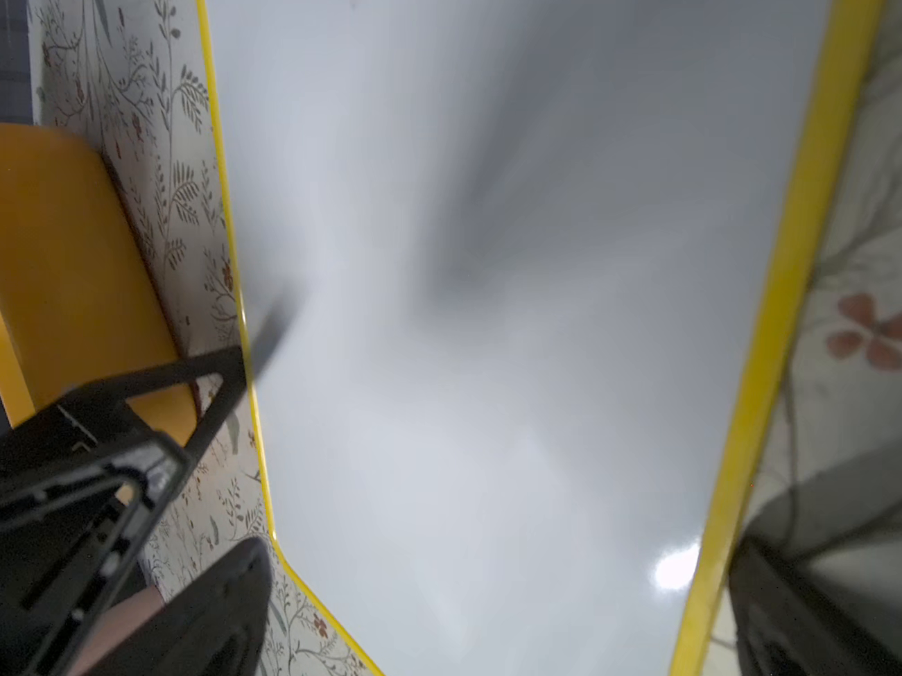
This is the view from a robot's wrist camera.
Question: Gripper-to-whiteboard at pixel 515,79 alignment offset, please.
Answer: You'd go 0.1 centimeters right and 8.3 centimeters up.

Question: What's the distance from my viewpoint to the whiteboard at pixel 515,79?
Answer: I'd estimate 10.4 centimeters.

